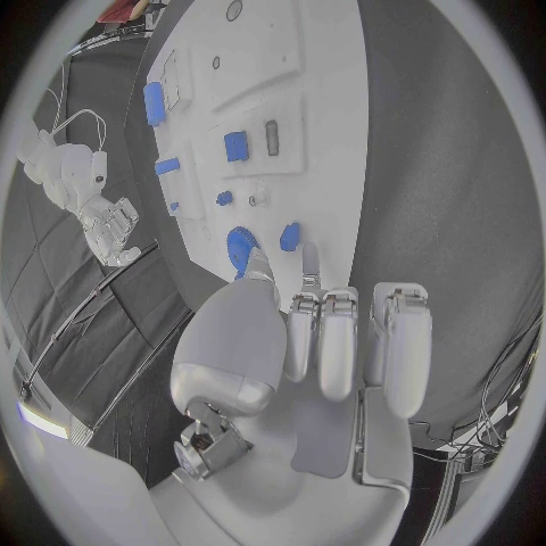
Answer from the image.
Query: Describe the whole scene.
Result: A grey robotic hand reaches toward a white work surface holding several blue parts, including a round one with a ridged edge. Another robotic arm and hand are visible on the left. Dark fabric and grey flooring surround the area, with some cables at the edges.
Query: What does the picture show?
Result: A fisheye view of a robotic hand over a white board with scattered blue parts, with a second robotic hand off to the left.
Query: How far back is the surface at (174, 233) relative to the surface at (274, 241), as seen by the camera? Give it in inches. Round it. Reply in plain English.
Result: I'd say 8 inches.
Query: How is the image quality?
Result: Fisheye-distorted, slightly hazy, with dark corners
